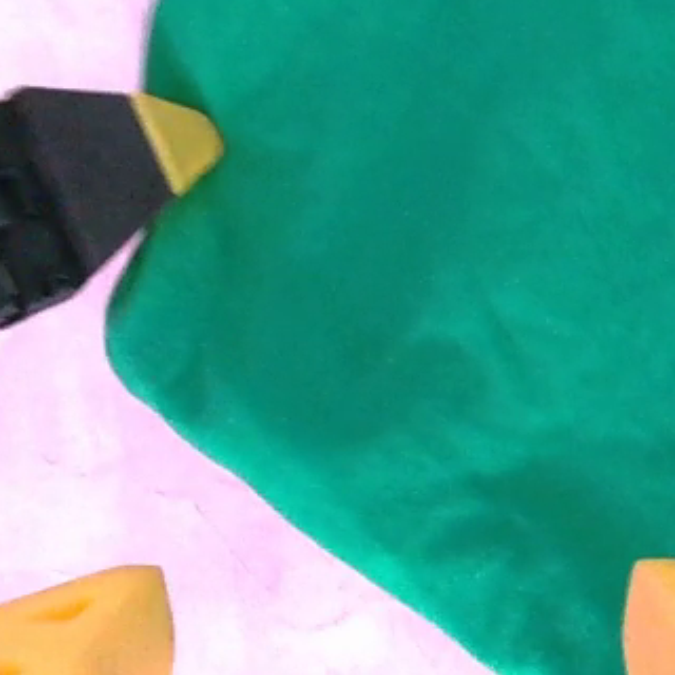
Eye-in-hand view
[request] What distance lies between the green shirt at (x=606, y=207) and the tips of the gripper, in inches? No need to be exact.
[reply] 5 inches.
